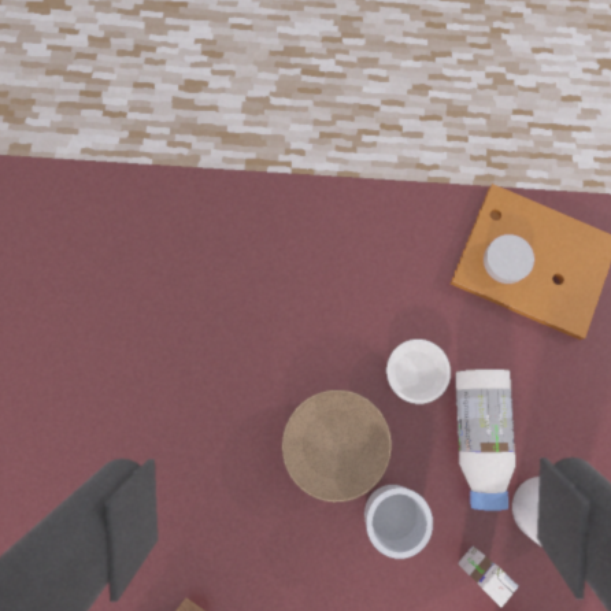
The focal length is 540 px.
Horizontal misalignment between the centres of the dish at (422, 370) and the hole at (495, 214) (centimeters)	17 centimeters
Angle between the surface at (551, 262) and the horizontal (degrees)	0°
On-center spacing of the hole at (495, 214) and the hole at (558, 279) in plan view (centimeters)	8 centimeters
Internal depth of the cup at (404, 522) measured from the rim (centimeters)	4 centimeters
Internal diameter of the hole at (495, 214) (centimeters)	1 centimeter
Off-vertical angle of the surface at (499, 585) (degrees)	90°
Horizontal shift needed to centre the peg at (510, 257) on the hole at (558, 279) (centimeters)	5 centimeters
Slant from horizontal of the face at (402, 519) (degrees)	0°
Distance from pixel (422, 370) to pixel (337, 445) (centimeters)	10 centimeters
